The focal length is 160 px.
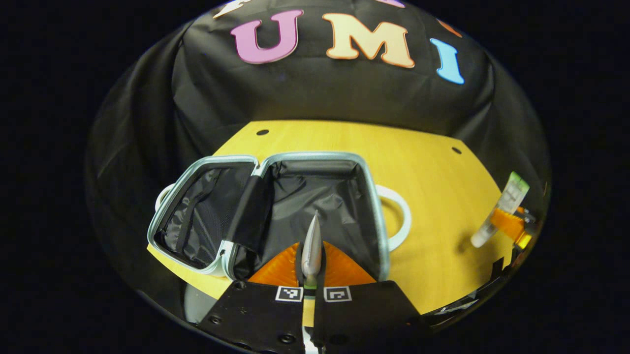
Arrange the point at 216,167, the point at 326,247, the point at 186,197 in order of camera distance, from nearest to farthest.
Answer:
1. the point at 326,247
2. the point at 186,197
3. the point at 216,167

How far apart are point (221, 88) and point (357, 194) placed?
30.26 inches

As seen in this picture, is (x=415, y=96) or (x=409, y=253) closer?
(x=409, y=253)

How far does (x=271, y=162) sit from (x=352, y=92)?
449 millimetres

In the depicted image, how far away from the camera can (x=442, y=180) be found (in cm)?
36.1

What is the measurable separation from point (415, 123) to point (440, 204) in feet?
1.502

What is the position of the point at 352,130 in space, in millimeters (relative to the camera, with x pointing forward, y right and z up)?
(586, 151, 222)

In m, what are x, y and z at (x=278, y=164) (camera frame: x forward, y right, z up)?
(0.355, -0.083, 0.039)

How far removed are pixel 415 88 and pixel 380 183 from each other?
0.485 metres

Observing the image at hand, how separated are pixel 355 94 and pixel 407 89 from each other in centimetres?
22.1

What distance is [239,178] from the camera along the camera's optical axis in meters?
0.339

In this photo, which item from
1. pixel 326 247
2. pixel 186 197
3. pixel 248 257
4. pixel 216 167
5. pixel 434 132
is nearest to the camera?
pixel 326 247

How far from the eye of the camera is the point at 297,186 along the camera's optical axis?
1.154ft

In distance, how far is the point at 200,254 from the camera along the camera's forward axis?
0.194 metres

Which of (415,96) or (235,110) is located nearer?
(415,96)

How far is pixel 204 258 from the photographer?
19.0 centimetres

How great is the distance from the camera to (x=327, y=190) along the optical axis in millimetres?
338

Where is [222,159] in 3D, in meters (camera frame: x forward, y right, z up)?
(0.365, -0.244, 0.061)

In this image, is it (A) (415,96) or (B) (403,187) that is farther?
(A) (415,96)

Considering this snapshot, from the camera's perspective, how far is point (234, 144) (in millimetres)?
556

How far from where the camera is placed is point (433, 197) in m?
0.321

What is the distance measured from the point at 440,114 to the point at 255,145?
2.663 feet

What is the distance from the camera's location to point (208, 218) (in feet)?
0.848
